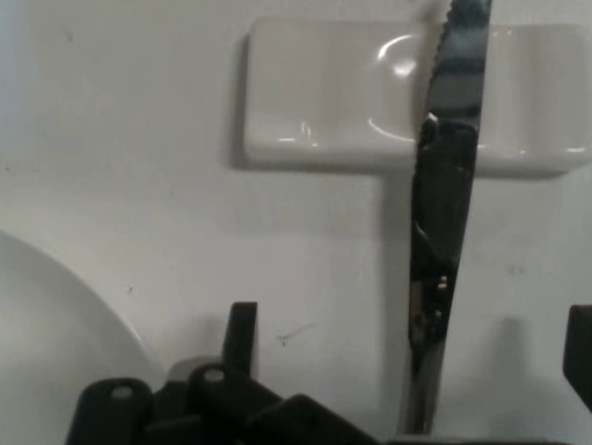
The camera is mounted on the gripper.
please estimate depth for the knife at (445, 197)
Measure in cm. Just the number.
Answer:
20.8
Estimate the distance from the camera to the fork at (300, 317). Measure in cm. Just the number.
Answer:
not in view
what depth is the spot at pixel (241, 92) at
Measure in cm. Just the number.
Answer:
22.2
